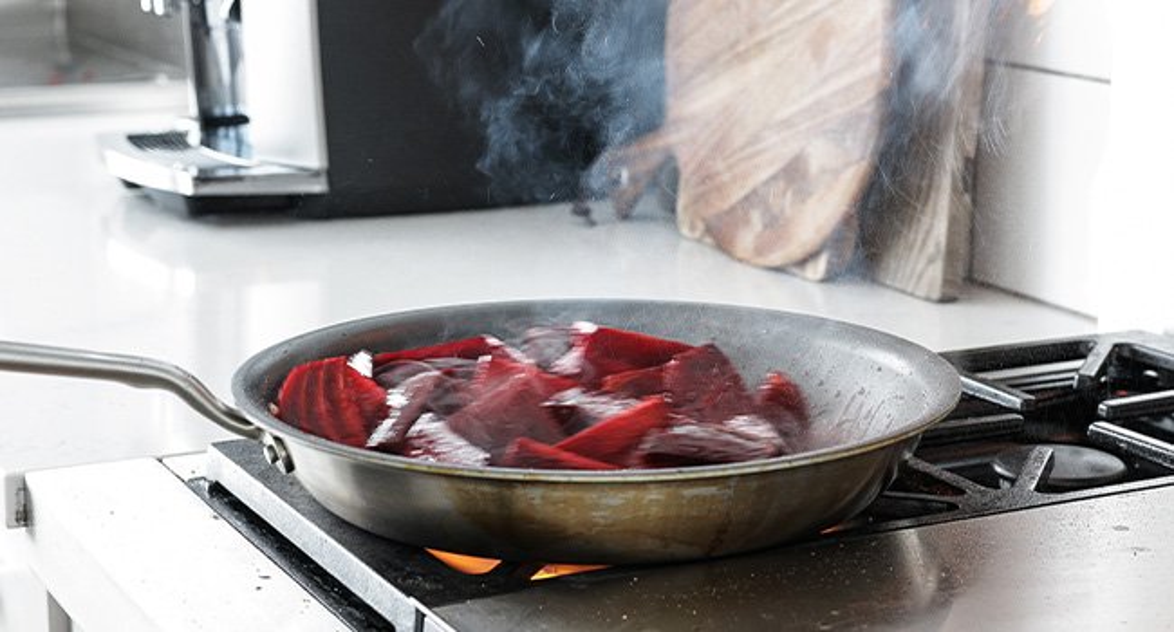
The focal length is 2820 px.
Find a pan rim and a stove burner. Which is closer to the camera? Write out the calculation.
Pan rim: pixel (849, 450), depth: about 107.6 cm
Stove burner: pixel (1064, 466), depth: about 129.1 cm
Depths: 107.6 < 129.1
Closer to the camera: pan rim
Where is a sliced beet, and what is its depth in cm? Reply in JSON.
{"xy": [699, 446], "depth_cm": 111.7}
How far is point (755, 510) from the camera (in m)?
1.082
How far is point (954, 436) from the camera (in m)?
1.312
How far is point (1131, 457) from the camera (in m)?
1.309
